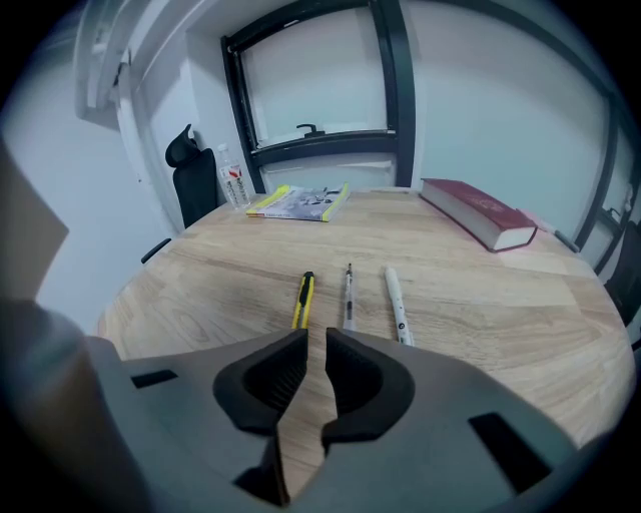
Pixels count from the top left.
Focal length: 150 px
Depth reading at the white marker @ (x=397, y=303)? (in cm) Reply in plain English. The depth of the white marker @ (x=397, y=303) is 15 centimetres.
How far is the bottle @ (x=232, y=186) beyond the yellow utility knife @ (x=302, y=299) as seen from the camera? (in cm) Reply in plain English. From the viewpoint, the bottle @ (x=232, y=186) is farther than the yellow utility knife @ (x=302, y=299) by approximately 28 centimetres.
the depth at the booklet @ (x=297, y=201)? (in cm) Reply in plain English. From the lens, the booklet @ (x=297, y=201) is about 42 centimetres away.
